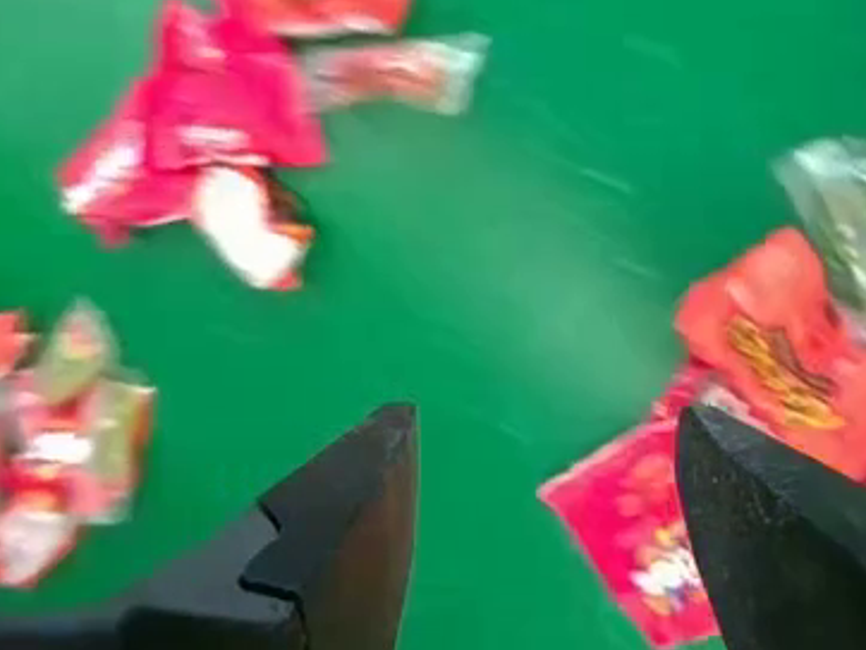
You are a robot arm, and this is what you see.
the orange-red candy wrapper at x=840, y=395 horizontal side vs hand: right
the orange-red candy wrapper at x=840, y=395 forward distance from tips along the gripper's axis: 4.9in
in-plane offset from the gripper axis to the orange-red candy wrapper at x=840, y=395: right 3.9in; down 2.1in
